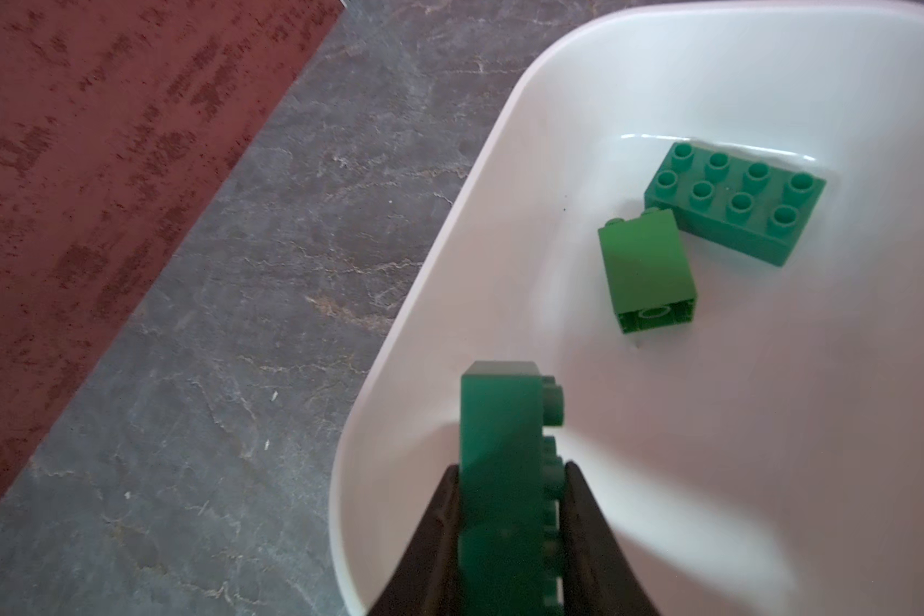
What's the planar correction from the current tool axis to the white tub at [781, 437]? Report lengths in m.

Right: 0.106m and down: 0.025m.

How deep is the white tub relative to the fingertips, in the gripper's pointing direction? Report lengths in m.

0.036m.

